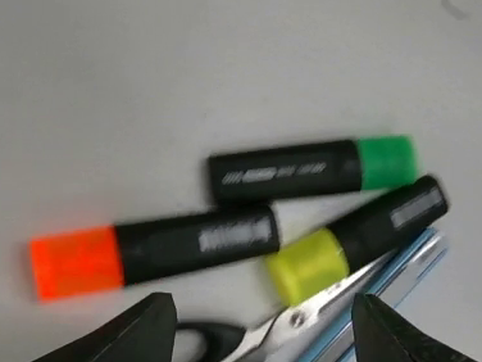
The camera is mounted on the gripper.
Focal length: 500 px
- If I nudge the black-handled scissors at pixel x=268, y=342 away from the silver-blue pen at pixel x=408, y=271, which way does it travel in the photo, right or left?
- left
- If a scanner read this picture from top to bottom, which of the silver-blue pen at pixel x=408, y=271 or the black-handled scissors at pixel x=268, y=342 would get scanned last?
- the black-handled scissors
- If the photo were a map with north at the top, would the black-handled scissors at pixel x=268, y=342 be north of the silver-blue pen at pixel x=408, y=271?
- no
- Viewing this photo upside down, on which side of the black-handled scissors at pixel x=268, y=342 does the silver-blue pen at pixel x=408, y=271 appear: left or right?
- left
